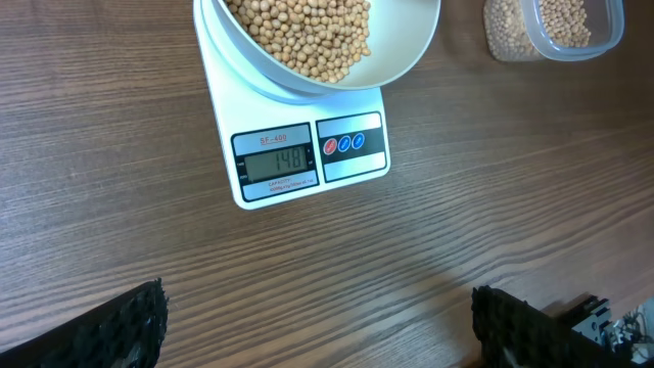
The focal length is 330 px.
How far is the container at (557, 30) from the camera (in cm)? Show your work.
Actual size ≈ 15.9 cm
Edges: (485, 30), (622, 30)
Size in pixels = 622 - 485 = 137 px
Distance from the camera = focal length * actual size / size in pixels = 330 * 15.9 / 137 = 38.3 cm
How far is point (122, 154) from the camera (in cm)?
24.5
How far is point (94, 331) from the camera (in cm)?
6.6
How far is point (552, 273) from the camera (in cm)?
44.5
